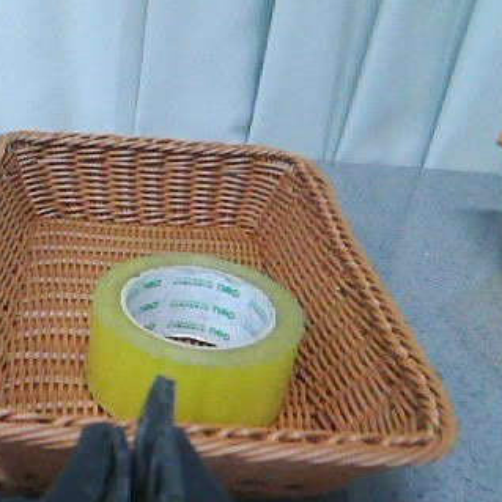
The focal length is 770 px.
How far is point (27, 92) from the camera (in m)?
0.743
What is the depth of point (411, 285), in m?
0.579
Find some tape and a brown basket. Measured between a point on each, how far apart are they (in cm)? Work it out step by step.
Tape: pixel (208, 323), depth: about 44.4 cm
Brown basket: pixel (65, 205), depth: about 59.3 cm
Difference in the image plane: about 13.1 cm
Depth difference = 59.3 - 44.4 = 14.9 cm
Distance = sqrt(difference in the image plane^2 + depth difference^2) = sqrt(13.1^2 + 14.9^2) = 19.8 cm
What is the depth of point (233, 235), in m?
0.597
